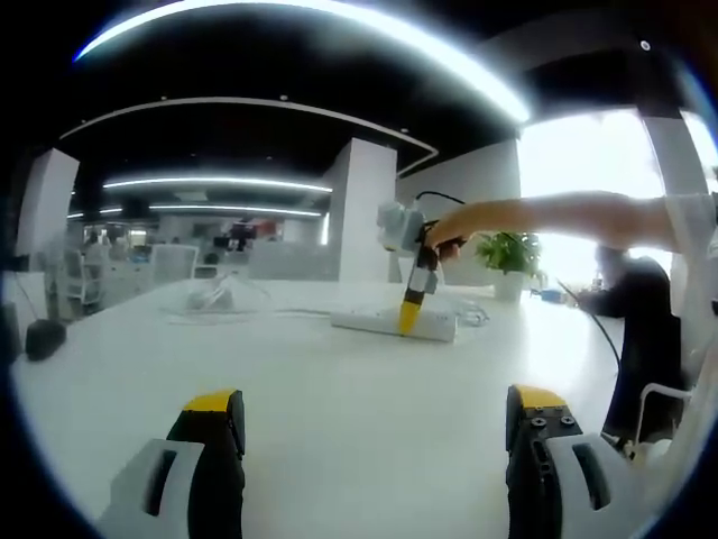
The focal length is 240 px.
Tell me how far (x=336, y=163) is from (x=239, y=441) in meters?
3.92

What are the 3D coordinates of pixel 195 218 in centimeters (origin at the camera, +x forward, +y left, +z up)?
(339.7, 315.2, 104.2)

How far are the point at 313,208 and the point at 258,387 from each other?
15.185ft

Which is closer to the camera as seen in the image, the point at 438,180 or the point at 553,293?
the point at 553,293

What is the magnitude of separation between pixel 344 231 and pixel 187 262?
2.00 m

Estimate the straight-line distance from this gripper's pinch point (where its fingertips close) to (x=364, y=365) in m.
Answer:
0.13

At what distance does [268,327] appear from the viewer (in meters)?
0.34

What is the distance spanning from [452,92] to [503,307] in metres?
2.38

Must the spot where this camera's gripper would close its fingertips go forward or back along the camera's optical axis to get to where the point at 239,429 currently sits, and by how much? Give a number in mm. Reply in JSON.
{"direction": "back", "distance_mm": 50}

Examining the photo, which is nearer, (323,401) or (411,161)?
(323,401)

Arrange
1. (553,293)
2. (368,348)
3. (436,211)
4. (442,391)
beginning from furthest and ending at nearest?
1. (436,211)
2. (553,293)
3. (368,348)
4. (442,391)

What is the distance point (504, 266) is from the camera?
3.123 feet

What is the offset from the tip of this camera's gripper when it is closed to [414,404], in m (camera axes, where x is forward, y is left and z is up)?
(0.043, -0.039, -0.052)

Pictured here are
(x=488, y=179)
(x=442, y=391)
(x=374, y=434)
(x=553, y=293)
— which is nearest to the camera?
(x=374, y=434)

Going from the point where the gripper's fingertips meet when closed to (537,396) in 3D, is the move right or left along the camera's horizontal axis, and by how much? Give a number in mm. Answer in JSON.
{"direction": "right", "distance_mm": 78}

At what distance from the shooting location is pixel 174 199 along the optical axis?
329.1cm

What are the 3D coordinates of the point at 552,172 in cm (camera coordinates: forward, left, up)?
(165.8, -181.6, 102.0)

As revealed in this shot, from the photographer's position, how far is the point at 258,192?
4042mm

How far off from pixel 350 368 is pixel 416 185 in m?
3.47

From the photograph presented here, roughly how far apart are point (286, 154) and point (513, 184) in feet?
11.03

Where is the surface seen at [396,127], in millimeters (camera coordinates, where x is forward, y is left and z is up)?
(2692, -366, 1956)

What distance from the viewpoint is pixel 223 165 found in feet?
10.98

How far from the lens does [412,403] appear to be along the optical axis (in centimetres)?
17.0

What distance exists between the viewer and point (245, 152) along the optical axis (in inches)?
127.00

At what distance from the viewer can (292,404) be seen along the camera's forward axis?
0.15 meters

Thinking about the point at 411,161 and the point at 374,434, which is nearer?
the point at 374,434

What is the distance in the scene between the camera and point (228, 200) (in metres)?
3.86
